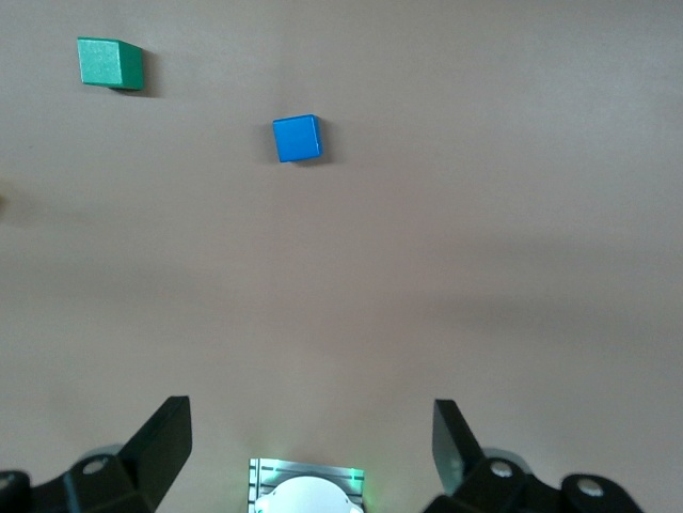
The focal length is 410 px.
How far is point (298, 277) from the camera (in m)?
0.595
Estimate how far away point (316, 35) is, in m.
0.501
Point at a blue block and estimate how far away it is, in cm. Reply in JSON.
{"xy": [297, 134], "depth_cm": 48.3}
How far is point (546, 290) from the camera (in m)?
0.586
